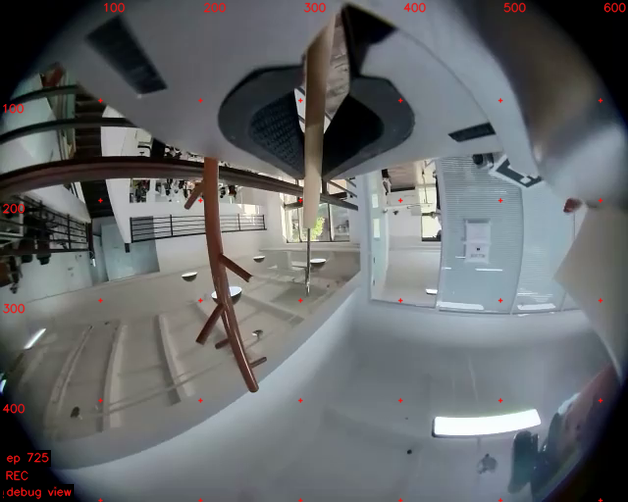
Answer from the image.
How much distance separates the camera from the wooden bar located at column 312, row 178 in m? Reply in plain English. Along the camera's viewing axis, the wooden bar located at column 312, row 178 is 0.11m out.
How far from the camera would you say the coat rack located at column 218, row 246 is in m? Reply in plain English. The z-distance from the camera to the coat rack located at column 218, row 246 is 0.28m.
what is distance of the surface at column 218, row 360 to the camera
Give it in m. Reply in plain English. The surface at column 218, row 360 is at a depth of 2.50m.
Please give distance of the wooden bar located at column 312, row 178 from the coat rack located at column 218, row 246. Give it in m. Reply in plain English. The segment joining the wooden bar located at column 312, row 178 and the coat rack located at column 218, row 246 has a length of 0.27m.
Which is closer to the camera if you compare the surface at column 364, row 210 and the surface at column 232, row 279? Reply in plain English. Of the surface at column 364, row 210 and the surface at column 232, row 279, nearest the camera position is the surface at column 364, row 210.
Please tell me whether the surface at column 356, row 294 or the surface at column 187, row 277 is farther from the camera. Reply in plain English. Ranking the surface at column 356, row 294 and the surface at column 187, row 277 by depth, the farther comes out as the surface at column 187, row 277.
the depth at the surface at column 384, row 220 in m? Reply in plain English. From where the picture was taken, the surface at column 384, row 220 is about 2.67m away.
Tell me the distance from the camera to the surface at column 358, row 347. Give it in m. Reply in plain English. The depth of the surface at column 358, row 347 is 2.39m.
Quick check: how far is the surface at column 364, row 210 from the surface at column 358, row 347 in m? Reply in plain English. Measured in 3D, the distance from the surface at column 364, row 210 to the surface at column 358, row 347 is 2.40m.
